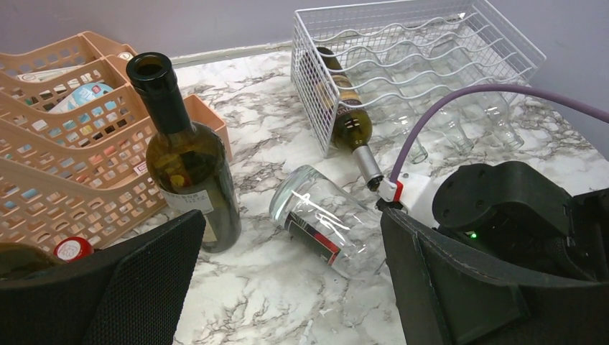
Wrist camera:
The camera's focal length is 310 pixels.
What's the camera depth reading for the surface at (155, 37) (meters)?
Answer: 0.602
Nearer to camera: the surface at (299, 206), or the surface at (253, 94)?
Answer: surface at (299, 206)
Compare the surface at (158, 208) with the surface at (401, 137): which one is closer to the camera?
Answer: surface at (158, 208)
Between the surface at (142, 61) and the surface at (582, 311), which is nearer the lens?
Answer: surface at (582, 311)
